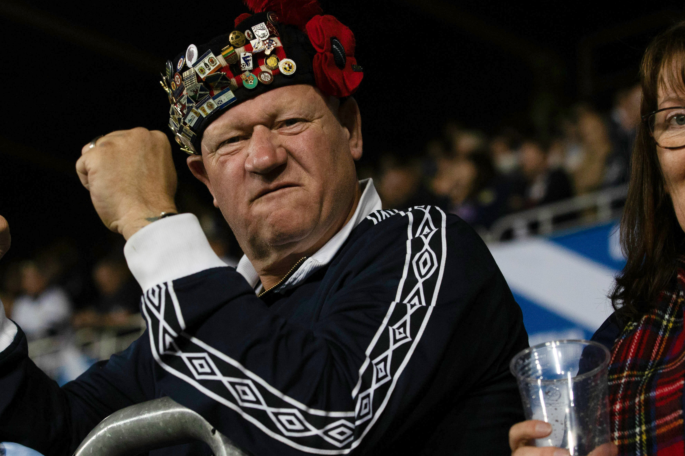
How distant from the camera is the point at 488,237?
7.12 metres

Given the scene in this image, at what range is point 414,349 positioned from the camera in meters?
1.39

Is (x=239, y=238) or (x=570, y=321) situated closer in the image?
(x=239, y=238)

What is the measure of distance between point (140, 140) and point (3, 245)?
1.12ft

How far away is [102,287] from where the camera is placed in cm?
890

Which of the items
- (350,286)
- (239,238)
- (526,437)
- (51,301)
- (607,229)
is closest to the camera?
(526,437)

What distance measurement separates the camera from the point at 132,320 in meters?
8.17

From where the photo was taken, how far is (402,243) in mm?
1562

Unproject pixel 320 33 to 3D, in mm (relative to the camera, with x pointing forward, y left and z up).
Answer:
(1900, 39, 345)

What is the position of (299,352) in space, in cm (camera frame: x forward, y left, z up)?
(131, 5, -15)

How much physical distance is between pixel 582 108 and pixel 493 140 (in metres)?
1.59

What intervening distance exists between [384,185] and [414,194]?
1.34 feet

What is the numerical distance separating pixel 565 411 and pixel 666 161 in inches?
19.5

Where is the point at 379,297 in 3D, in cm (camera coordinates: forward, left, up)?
(145, -5, -9)

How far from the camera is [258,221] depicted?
5.84 ft

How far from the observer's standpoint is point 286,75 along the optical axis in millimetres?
1833

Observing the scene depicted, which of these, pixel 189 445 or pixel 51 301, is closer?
pixel 189 445

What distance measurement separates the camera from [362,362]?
1.35m

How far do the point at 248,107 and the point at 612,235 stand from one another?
3.96 metres

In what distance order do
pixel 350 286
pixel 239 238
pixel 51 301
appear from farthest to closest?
pixel 51 301
pixel 239 238
pixel 350 286

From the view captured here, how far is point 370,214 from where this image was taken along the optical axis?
5.75ft

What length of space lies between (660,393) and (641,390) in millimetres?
29

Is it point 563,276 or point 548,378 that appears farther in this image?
point 563,276
